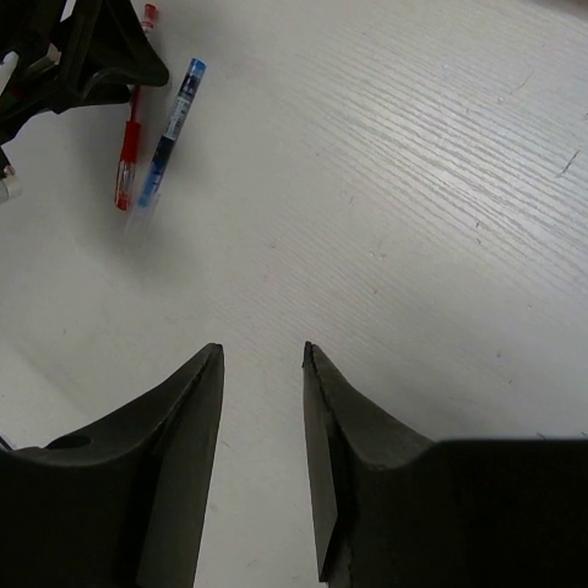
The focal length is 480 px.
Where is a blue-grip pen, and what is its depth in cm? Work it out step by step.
Position in the image: (148, 201)
Edges: (142, 211), (199, 60)
Span in pixels = √((199 - 142)² + (211 - 60)²) = 161 px
Actual span ≈ 11.6 cm
Distance = focal length · actual span / span in pixels = 480 · 11.6 / 161 = 34.6 cm
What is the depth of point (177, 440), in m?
0.083
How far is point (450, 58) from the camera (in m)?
0.280
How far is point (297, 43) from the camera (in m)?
0.314
